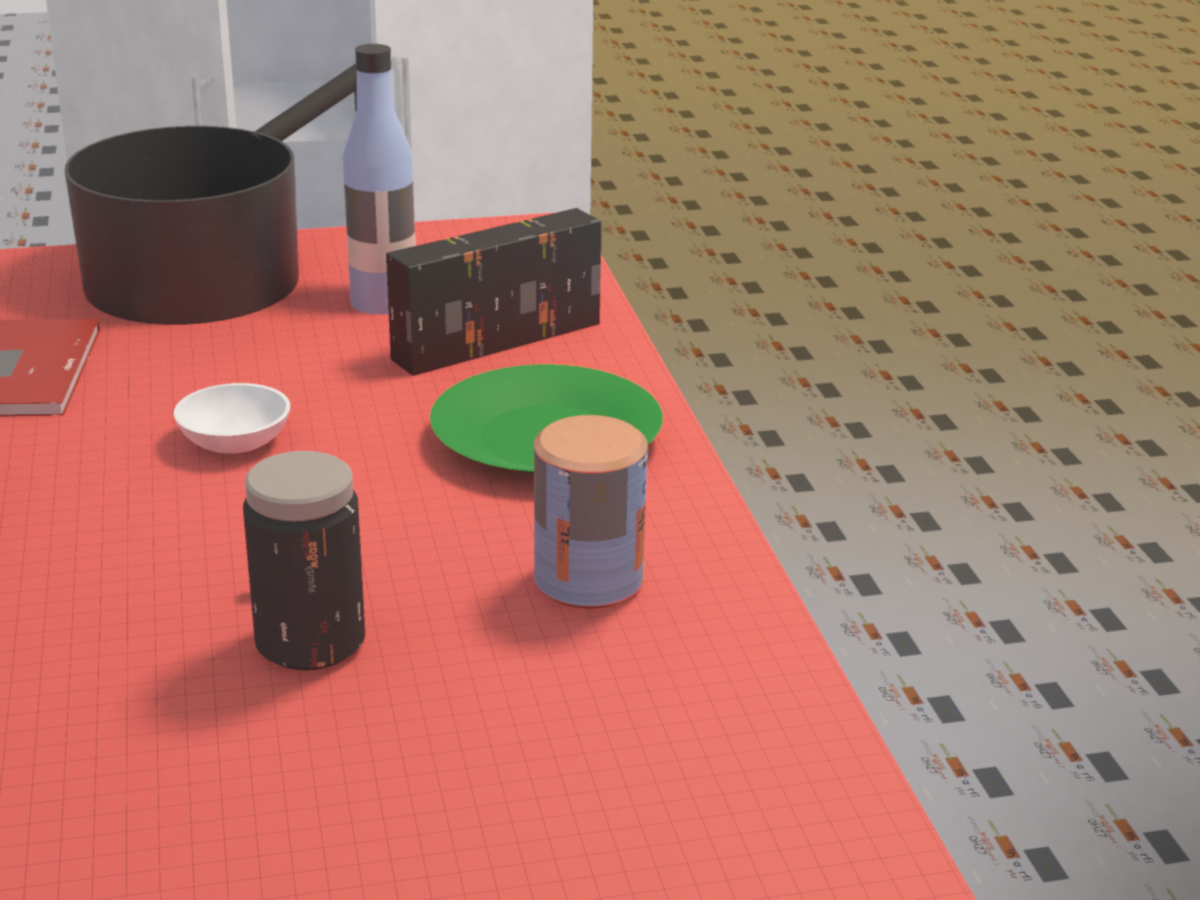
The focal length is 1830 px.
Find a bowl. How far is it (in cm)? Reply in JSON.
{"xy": [232, 416], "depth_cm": 143.0}
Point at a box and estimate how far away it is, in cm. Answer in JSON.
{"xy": [493, 290], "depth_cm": 152.5}
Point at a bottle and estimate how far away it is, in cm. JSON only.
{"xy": [376, 182], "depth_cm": 156.2}
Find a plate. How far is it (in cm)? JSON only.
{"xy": [530, 402], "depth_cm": 146.2}
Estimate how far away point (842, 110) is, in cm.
490.1
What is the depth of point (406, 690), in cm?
112.8
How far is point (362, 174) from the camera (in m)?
1.560
